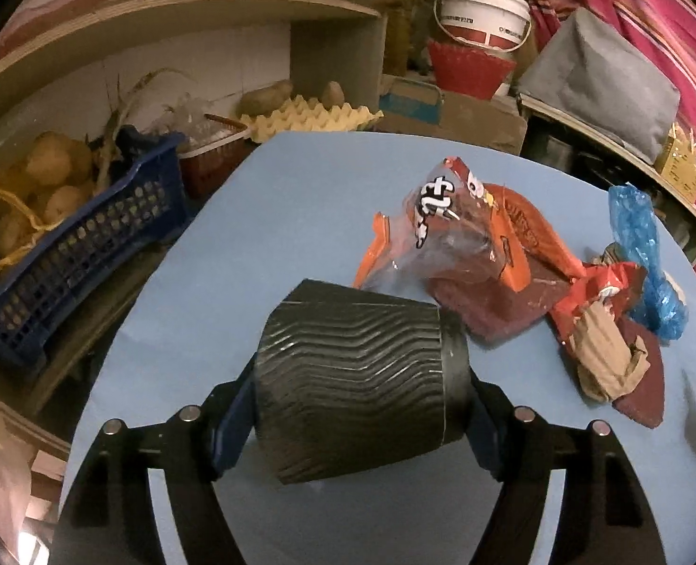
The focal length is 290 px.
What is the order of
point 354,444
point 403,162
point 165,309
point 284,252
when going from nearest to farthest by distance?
point 354,444 → point 165,309 → point 284,252 → point 403,162

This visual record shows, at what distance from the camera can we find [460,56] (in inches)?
18.96

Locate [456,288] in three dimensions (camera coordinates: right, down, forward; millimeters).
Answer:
(63, 3, 161)

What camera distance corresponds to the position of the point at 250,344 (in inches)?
5.96

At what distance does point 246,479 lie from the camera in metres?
0.103

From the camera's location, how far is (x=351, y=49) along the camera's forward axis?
52.8cm

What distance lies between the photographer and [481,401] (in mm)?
78

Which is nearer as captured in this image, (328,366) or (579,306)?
(328,366)

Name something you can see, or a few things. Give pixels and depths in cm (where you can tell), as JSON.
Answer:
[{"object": "blue table", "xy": [271, 246], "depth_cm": 20.3}, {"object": "blue plastic bag", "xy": [640, 246]}, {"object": "egg tray", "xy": [309, 117], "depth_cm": 54.7}, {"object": "crumpled brown scrap", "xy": [602, 350], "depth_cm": 10.9}, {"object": "black ribbed paper cup", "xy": [356, 383], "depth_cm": 8.6}]

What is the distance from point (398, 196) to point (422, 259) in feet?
0.432

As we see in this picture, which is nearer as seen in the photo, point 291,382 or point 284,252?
point 291,382

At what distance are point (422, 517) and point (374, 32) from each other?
768 millimetres

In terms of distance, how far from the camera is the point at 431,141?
33.5 cm

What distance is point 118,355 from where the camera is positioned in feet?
0.450

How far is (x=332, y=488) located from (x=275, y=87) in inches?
29.81

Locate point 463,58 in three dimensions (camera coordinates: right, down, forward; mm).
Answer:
(262, -517, 484)

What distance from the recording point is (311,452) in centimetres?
8.3

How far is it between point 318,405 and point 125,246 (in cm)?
31.0
